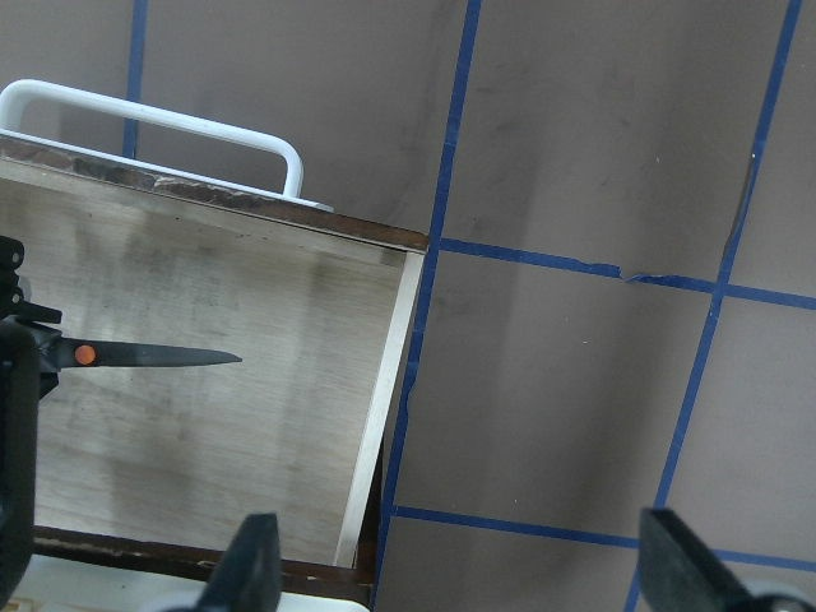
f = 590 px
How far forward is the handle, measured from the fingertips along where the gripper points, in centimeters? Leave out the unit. 16.8
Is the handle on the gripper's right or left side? left
